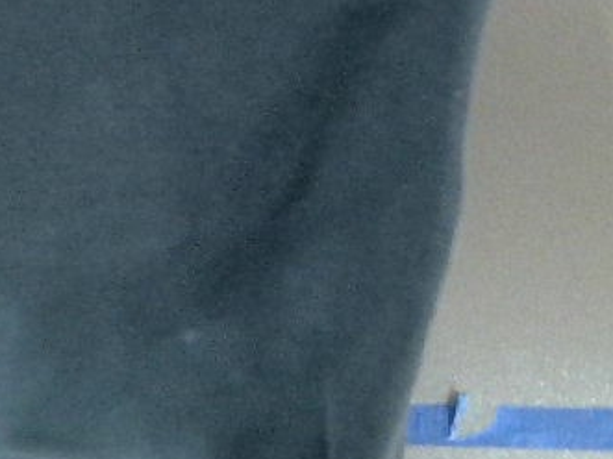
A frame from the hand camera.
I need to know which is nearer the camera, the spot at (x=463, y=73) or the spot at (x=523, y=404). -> Depth-wise, of the spot at (x=463, y=73) and the spot at (x=523, y=404), the nearer is the spot at (x=463, y=73).
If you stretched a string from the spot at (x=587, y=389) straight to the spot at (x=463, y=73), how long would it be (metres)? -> The actual distance between the spot at (x=587, y=389) and the spot at (x=463, y=73) is close to 0.07 m.
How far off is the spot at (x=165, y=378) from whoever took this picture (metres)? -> The depth of the spot at (x=165, y=378) is 0.17 m.
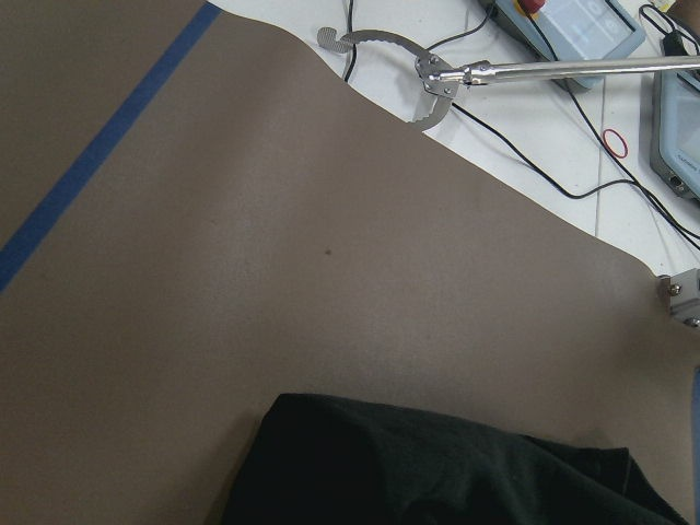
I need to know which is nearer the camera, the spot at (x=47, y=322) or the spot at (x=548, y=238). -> Depth-wise, of the spot at (x=47, y=322) and the spot at (x=548, y=238), the nearer is the spot at (x=47, y=322).
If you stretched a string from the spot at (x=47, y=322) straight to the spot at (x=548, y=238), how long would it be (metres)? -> The actual distance between the spot at (x=47, y=322) and the spot at (x=548, y=238) is close to 0.30 m.
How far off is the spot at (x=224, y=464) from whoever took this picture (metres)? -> The depth of the spot at (x=224, y=464) is 0.21 m.
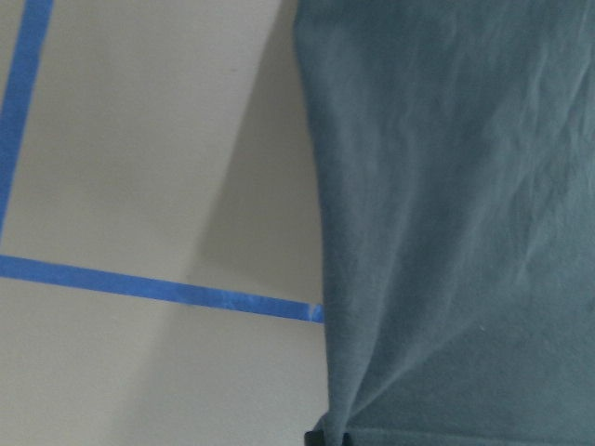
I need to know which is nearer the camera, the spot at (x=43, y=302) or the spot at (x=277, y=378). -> Depth-wise, of the spot at (x=43, y=302) and the spot at (x=277, y=378), the nearer is the spot at (x=43, y=302).
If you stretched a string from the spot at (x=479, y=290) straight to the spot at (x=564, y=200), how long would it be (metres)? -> The actual distance between the spot at (x=479, y=290) and the spot at (x=564, y=200) is close to 0.07 m.
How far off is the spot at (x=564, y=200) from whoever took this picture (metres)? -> The depth of the spot at (x=564, y=200) is 0.24 m.
